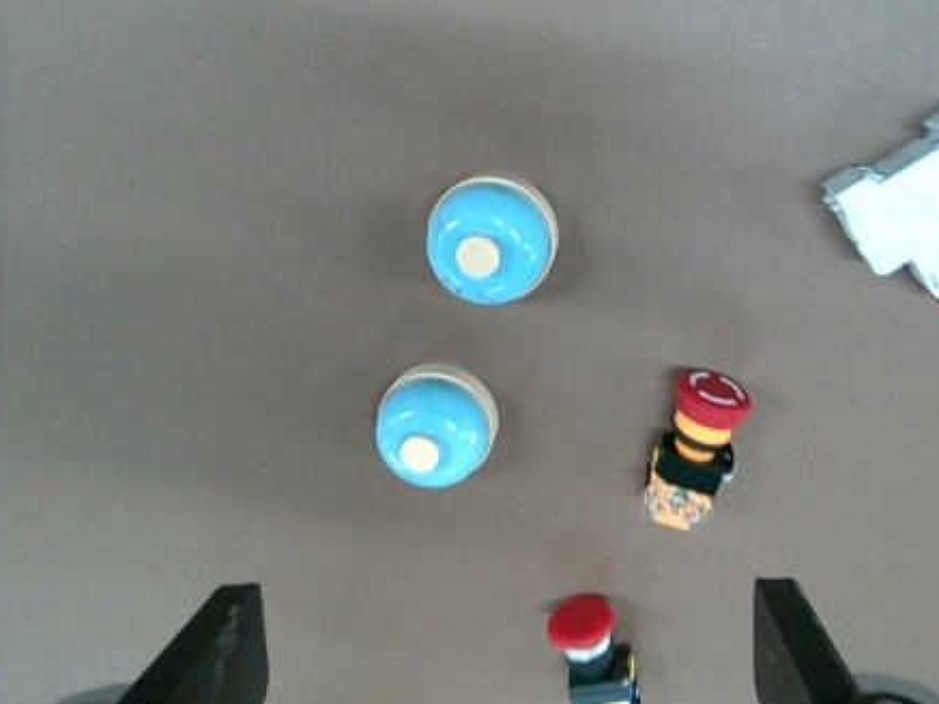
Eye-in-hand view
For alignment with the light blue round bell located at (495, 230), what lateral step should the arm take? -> Left: 1.8 centimeters.
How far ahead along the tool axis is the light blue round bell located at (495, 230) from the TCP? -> 22.1 centimeters.
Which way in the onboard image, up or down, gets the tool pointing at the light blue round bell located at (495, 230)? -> Up.
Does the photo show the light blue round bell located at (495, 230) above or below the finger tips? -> Above.
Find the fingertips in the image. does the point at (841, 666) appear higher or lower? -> Lower.
